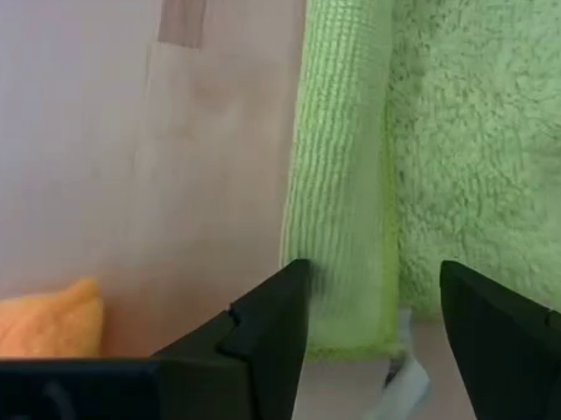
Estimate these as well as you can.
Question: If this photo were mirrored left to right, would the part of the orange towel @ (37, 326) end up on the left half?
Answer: no

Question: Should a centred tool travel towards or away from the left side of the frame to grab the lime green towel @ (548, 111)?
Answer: away from

